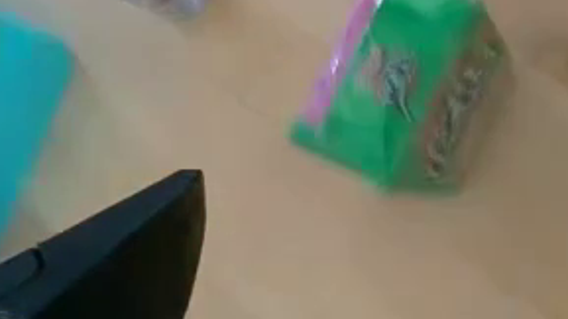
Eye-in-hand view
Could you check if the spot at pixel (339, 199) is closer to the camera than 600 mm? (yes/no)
Yes.

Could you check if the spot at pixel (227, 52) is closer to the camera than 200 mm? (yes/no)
No.

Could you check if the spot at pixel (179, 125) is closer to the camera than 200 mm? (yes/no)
No.

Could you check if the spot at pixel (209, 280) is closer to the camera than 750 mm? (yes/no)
Yes.

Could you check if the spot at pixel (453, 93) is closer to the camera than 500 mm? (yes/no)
Yes.

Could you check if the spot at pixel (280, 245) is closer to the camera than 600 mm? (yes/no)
Yes.

